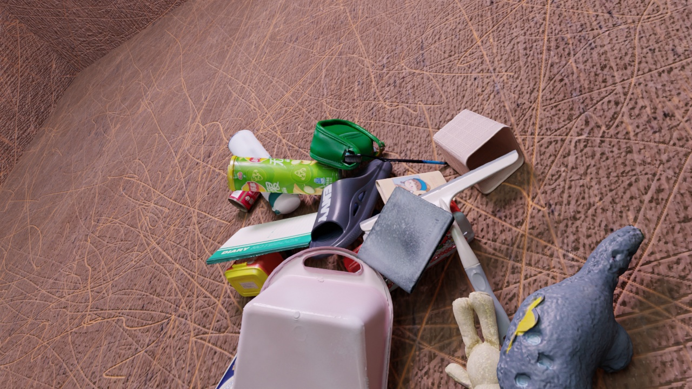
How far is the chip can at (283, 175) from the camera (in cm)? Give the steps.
Edge pixels: (227, 171), (340, 178)
Actual size across the line of sight ≈ 22.5 cm
Size in pixels = √((340 - 227)² + (178 - 171)²) = 113 px
Focal length ≈ 500 px
Distance from the camera = focal length · actual size / size in pixels = 500 · 22.5 / 113 = 99.6 cm
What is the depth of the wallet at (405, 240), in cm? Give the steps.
Edge pixels: (425, 200), (381, 274)
Actual size across the line of sight ≈ 11.8 cm
Size in pixels = √((425 - 381)² + (274 - 200)²) = 86 px
Distance from the camera = focal length · actual size / size in pixels = 500 · 11.8 / 86 = 68.6 cm
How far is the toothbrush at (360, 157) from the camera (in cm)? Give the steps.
Edge pixels: (343, 159), (446, 162)
Actual size across the line of sight ≈ 18.3 cm
Size in pixels = √((446 - 343)² + (162 - 159)²) = 103 px
Distance from the camera = focal length · actual size / size in pixels = 500 · 18.3 / 103 = 88.8 cm
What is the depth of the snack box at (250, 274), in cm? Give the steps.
Edge pixels: (238, 293), (278, 252)
Actual size across the line of sight ≈ 10.7 cm
Size in pixels = √((278 - 238)² + (293 - 252)²) = 57 px
Distance from the camera = focal length · actual size / size in pixels = 500 · 10.7 / 57 = 93.9 cm
